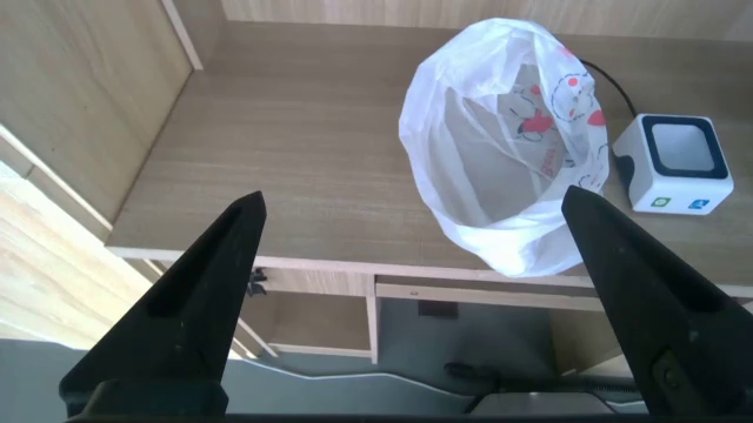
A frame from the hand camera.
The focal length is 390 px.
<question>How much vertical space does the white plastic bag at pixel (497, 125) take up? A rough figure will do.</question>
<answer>0.11 m.</answer>
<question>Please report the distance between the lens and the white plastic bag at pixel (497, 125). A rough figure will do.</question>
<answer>0.55 m.</answer>
